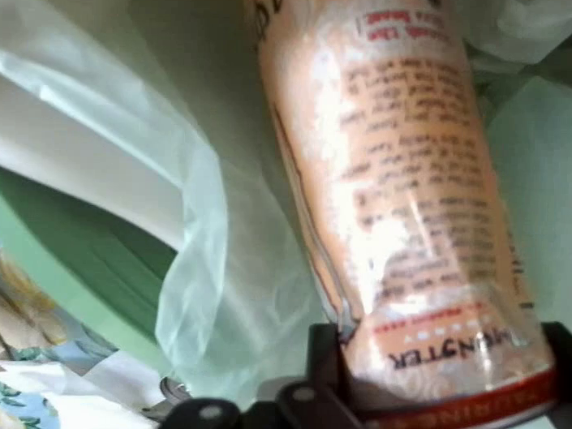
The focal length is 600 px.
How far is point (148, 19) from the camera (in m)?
0.148
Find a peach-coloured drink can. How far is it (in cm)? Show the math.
Pixel: (409, 191)
Edge pixels: (302, 229), (494, 173)
Apparent size = √((494 − 302)² + (229 − 173)²) = 200 px
Real size ≈ 5.0 cm
Depth = focal length × real size ÷ apparent size = 600 × 5.0 ÷ 200 = 15.0 cm
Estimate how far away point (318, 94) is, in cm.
14.4
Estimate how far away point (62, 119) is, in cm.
13.4
